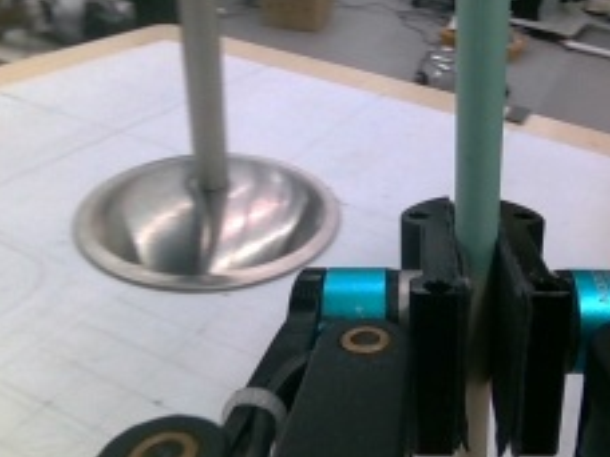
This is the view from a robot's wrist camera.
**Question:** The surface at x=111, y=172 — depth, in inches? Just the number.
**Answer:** 15.6

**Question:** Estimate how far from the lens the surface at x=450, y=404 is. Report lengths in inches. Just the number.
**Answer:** 3.1

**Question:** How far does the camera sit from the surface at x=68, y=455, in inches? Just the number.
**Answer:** 8.8

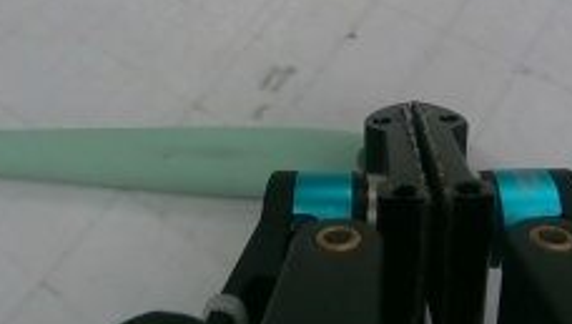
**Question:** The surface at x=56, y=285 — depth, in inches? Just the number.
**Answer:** 4.6

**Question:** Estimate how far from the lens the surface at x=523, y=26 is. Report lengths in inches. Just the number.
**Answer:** 4.8

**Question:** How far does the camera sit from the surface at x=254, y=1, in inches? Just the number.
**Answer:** 5.5

